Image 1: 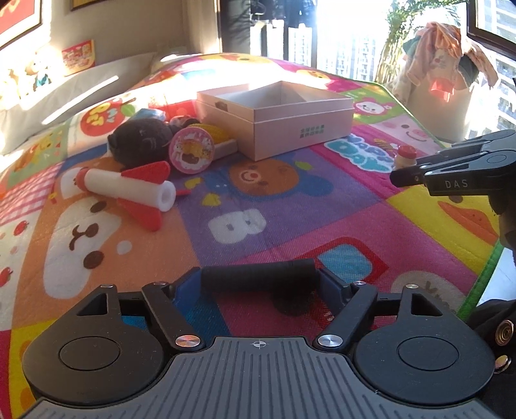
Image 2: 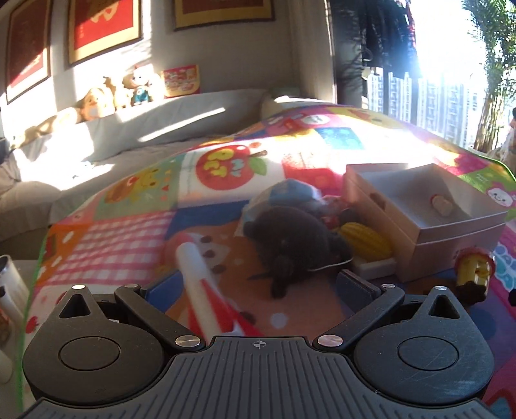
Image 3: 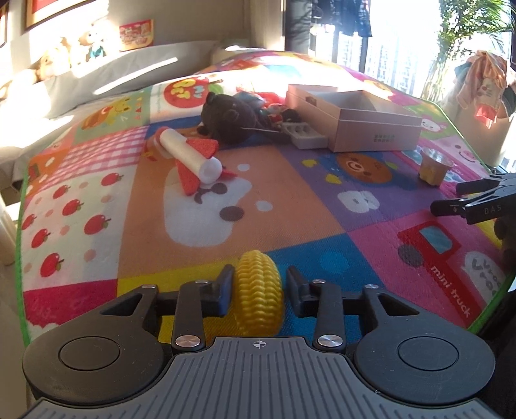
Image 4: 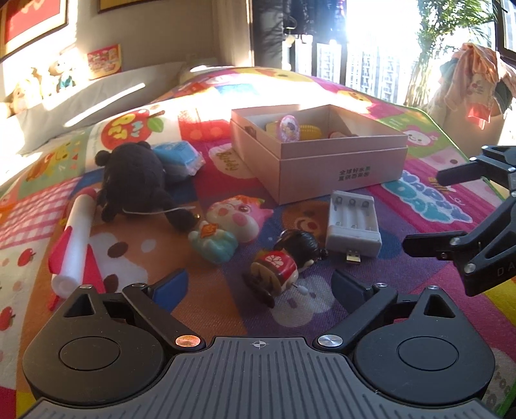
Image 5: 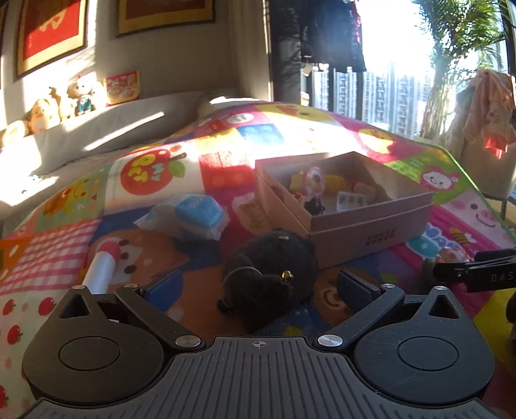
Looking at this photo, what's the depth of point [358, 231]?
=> Approx. 233 mm
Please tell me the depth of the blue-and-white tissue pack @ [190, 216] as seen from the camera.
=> Approx. 273 mm
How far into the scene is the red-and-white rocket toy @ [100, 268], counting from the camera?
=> Approx. 214 mm
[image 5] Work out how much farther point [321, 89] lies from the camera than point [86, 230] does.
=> Approx. 3030 mm
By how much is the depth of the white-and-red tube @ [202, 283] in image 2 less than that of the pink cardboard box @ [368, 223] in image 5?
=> 32 mm
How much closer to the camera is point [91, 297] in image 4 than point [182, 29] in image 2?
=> 1124 mm
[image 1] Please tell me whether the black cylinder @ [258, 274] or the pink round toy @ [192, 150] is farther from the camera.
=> The pink round toy
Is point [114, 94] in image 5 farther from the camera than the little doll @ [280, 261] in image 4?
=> Yes
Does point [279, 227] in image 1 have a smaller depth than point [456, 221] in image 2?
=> Yes
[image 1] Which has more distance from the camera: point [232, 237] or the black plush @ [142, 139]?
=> The black plush @ [142, 139]
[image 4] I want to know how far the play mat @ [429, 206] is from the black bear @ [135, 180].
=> Approx. 334 mm
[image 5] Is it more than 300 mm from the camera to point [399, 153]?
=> Yes
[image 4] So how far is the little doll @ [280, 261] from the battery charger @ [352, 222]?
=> Approx. 90 mm
